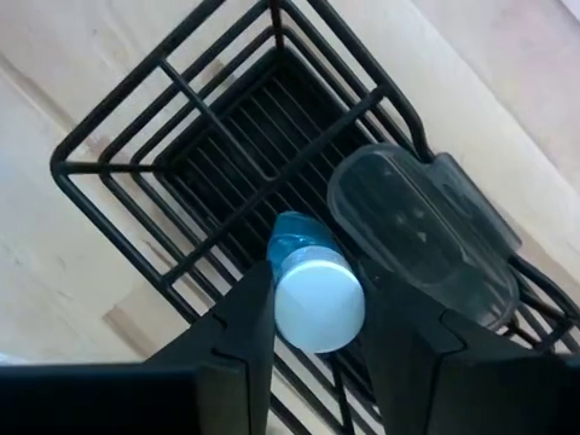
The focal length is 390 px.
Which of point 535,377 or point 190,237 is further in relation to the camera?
point 190,237

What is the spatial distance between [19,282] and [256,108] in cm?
14.9

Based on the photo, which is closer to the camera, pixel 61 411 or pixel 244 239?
pixel 61 411

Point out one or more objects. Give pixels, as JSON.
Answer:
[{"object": "clear plastic case", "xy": [419, 236]}]

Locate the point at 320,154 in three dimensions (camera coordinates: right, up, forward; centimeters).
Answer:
(1.5, 3.1, 19.6)

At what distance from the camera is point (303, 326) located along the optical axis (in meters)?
0.095

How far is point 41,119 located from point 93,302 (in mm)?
95

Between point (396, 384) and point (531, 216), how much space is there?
0.184m

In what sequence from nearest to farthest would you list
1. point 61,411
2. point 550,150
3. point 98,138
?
1. point 61,411
2. point 98,138
3. point 550,150

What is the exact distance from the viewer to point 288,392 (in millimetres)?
218

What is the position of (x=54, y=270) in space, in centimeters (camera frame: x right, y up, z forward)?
(-12.0, -2.7, 19.8)

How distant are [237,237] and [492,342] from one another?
150 mm

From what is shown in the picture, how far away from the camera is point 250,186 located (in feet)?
0.652

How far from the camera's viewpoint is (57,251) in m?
0.197

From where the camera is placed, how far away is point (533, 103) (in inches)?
8.34

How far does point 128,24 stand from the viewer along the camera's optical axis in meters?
0.188

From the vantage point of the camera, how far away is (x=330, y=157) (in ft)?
0.650

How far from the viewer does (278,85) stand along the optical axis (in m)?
0.195
